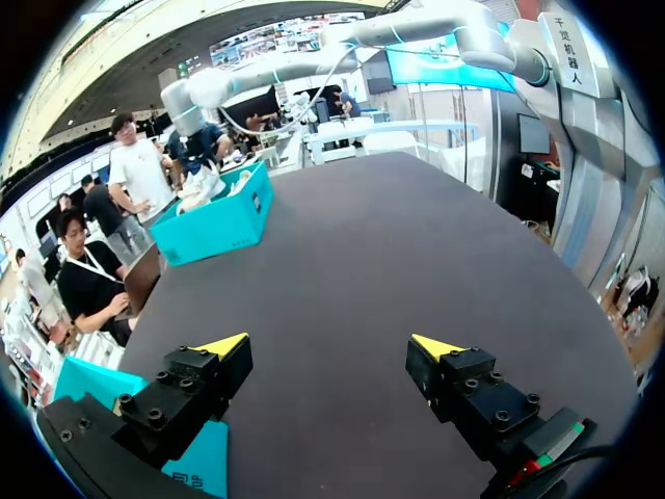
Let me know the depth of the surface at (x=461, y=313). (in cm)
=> roughly 26.5 cm
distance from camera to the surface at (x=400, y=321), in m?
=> roughly 0.282 m
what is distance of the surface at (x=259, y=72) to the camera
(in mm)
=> roughly 461 mm
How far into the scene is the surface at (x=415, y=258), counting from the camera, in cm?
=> roughly 37.7 cm
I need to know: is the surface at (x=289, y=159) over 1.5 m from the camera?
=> yes
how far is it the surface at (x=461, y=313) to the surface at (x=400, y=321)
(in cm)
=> roughly 9.2 cm
